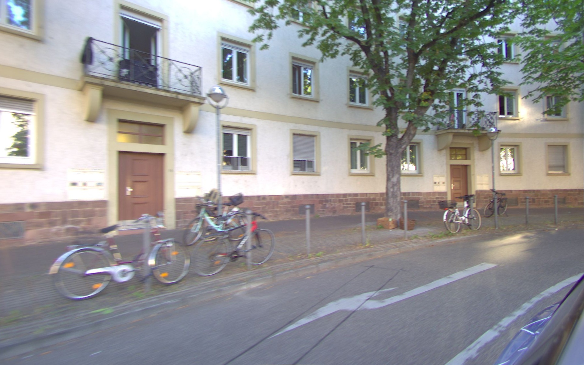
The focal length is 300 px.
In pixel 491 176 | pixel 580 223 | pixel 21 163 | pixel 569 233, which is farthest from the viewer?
pixel 491 176

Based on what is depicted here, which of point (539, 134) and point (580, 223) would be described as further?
point (539, 134)

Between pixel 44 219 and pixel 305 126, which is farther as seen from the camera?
pixel 305 126

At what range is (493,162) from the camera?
1628cm

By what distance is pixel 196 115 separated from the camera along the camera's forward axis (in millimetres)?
9303

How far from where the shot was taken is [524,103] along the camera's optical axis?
656 inches

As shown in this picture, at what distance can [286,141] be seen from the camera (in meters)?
12.0

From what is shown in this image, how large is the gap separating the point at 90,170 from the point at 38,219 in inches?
62.3

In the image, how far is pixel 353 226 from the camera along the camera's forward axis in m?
9.86

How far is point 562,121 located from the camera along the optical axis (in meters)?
16.9

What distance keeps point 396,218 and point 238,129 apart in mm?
6259

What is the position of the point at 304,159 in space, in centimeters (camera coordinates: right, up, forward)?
(69, 79, 1265)

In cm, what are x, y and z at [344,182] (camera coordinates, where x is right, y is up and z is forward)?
(251, -15, 1343)

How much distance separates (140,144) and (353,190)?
8.78 m

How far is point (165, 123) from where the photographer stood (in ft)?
30.8

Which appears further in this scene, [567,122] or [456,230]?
[567,122]

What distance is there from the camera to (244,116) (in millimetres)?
11045

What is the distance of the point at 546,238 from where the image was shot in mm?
8168

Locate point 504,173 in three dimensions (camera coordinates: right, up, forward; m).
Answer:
(11.69, 0.29, 16.35)

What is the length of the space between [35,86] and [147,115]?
261cm

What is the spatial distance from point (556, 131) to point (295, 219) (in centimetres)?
1613

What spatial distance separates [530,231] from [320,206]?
7.04 metres

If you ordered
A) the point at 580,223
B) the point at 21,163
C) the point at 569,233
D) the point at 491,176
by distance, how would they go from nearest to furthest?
the point at 21,163 → the point at 569,233 → the point at 580,223 → the point at 491,176
